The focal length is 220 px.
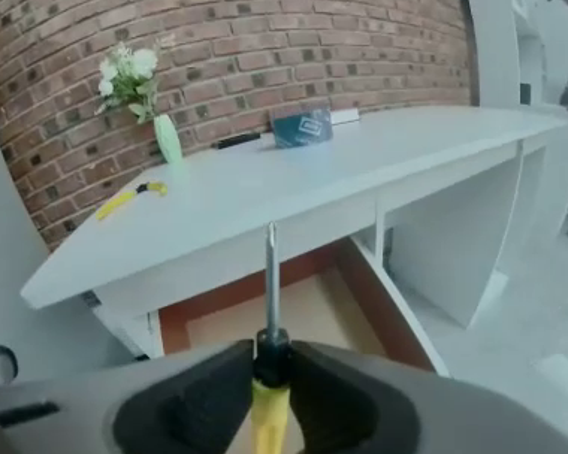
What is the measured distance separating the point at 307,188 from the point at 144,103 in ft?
1.866

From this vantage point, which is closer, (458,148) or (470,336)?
(458,148)

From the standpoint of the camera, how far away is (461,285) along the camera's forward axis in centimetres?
66.6

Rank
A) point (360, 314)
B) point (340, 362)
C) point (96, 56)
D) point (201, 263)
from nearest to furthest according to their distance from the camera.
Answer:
1. point (340, 362)
2. point (201, 263)
3. point (360, 314)
4. point (96, 56)

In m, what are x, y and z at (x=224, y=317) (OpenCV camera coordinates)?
(-0.094, 0.144, 0.337)

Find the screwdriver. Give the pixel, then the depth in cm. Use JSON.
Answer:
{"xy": [269, 360], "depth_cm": 10.2}

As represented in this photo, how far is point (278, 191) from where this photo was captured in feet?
0.541

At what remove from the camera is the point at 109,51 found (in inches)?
17.05

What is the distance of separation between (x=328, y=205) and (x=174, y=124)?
22.72 inches

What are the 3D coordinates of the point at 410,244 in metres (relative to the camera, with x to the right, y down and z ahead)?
(0.504, 0.066, 0.839)

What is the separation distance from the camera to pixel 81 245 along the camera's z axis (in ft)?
0.521

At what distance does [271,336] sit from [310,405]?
0.037m

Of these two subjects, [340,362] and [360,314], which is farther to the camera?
[360,314]

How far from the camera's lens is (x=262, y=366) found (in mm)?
102

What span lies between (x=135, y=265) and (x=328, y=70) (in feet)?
2.759

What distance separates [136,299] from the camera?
0.186 metres

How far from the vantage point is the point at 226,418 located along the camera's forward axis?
0.265 feet

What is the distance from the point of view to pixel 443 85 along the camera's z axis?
3.015 feet
